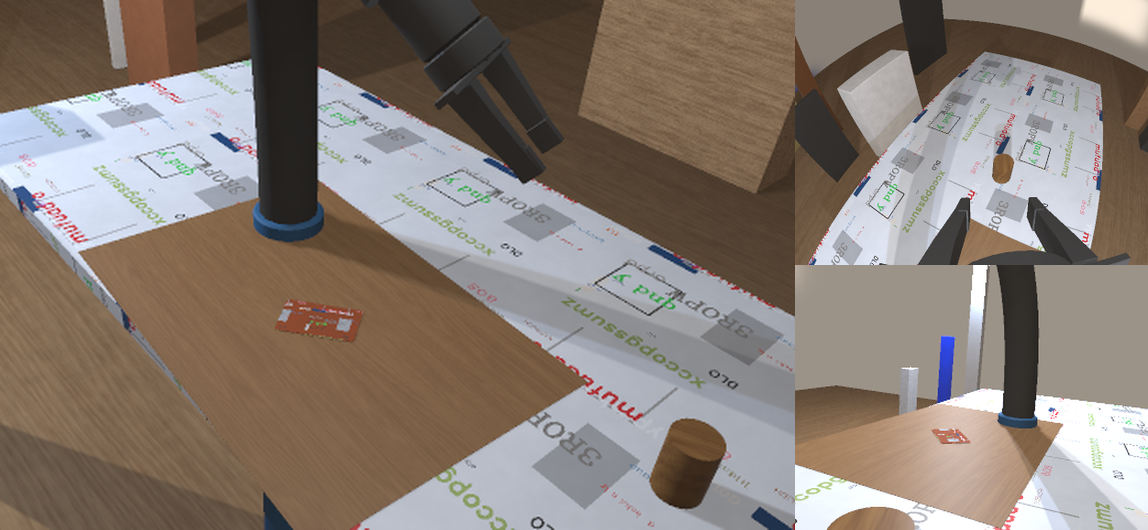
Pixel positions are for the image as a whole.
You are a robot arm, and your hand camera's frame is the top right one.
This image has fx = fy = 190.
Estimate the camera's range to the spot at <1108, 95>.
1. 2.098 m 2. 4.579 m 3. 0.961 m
1
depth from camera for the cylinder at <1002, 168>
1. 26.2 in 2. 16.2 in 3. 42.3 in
2
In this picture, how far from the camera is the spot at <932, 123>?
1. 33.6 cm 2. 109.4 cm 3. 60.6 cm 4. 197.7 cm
3
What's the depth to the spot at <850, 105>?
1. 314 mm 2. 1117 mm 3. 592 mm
2
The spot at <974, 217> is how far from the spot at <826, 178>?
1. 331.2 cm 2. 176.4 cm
2
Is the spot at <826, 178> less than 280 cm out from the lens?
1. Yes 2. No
1
